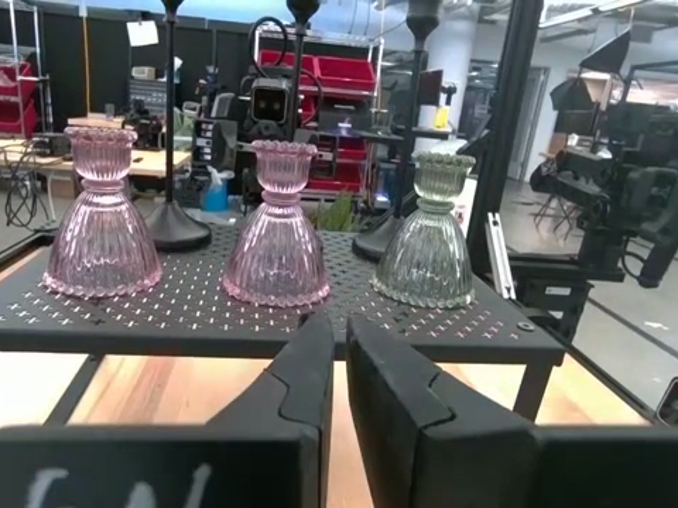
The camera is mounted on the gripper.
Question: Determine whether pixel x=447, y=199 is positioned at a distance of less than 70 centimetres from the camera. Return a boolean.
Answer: True

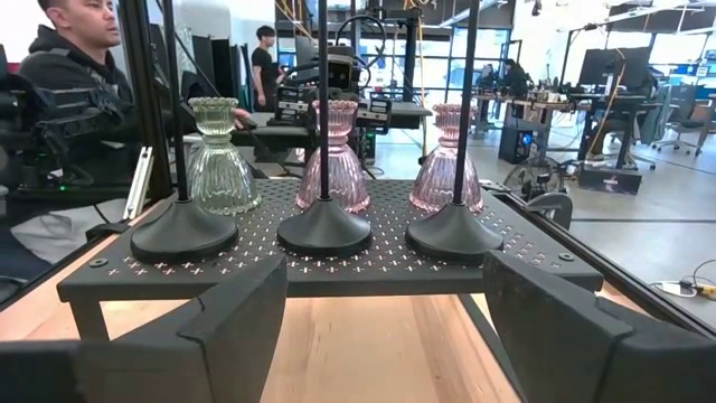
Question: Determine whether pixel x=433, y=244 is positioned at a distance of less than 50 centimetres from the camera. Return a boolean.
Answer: True

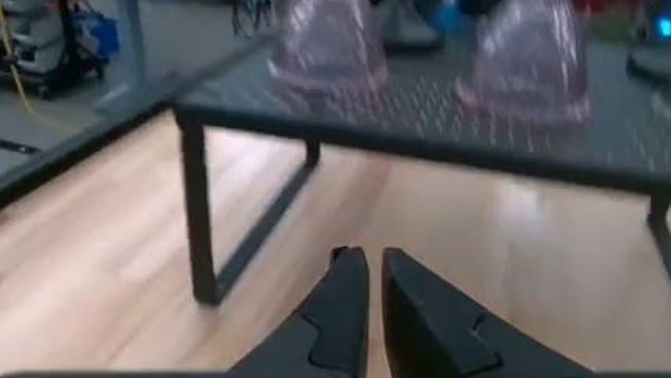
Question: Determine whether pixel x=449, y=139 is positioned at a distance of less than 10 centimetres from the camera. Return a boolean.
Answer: False

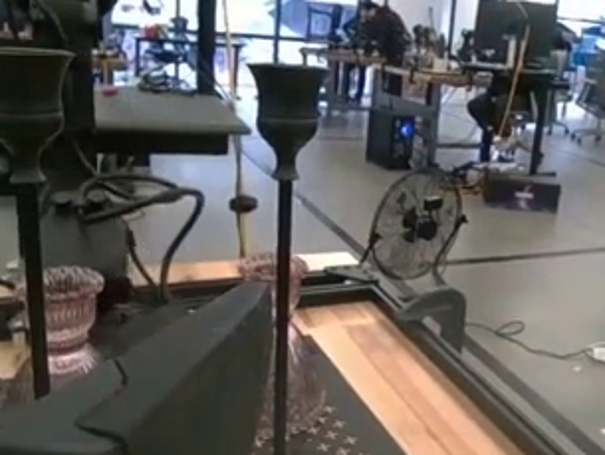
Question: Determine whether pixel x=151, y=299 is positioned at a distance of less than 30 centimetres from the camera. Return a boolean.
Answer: False

